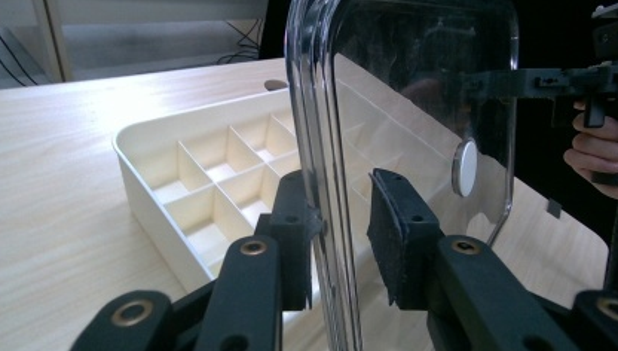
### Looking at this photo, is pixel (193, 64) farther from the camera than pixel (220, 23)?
No

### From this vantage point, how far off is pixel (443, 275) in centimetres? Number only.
6.5

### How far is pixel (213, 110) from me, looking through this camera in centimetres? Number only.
31.1

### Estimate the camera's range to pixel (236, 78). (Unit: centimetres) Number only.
50.9

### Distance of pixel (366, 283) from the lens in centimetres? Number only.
12.2

